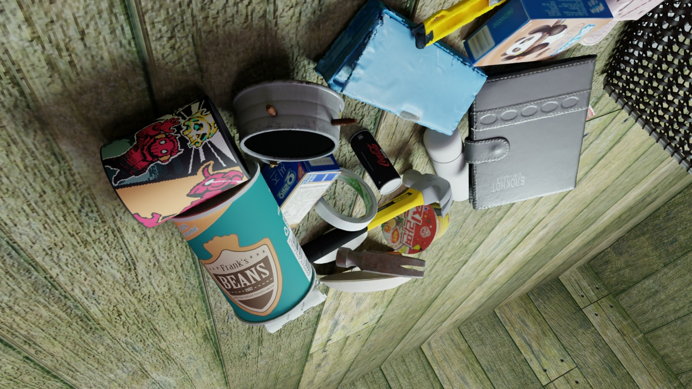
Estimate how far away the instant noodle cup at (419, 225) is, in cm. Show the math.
Edge pixels: (387, 245), (448, 214)
Actual size ≈ 11.9 cm
Apparent size = √((448 - 387)² + (245 - 214)²) = 68 px
Focal length ≈ 500 px
Depth = focal length × actual size / apparent size = 500 × 11.9 / 68 = 87.5 cm
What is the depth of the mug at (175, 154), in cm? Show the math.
Edge pixels: (114, 190), (230, 132)
Actual size ≈ 11.9 cm
Apparent size = √((230 - 114)² + (190 - 132)²) = 130 px
Depth = focal length × actual size / apparent size = 500 × 11.9 / 130 = 45.8 cm
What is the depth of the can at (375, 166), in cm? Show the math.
Edge pixels: (356, 132), (394, 191)
Actual size ≈ 8.6 cm
Apparent size = √((394 - 356)² + (191 - 132)²) = 70 px
Depth = focal length × actual size / apparent size = 500 × 8.6 / 70 = 61.4 cm
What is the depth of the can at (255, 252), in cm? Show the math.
Edge pixels: (217, 194), (294, 312)
Actual size ≈ 14.6 cm
Apparent size = √((294 - 217)² + (312 - 194)²) = 141 px
Depth = focal length × actual size / apparent size = 500 × 14.6 / 141 = 51.8 cm
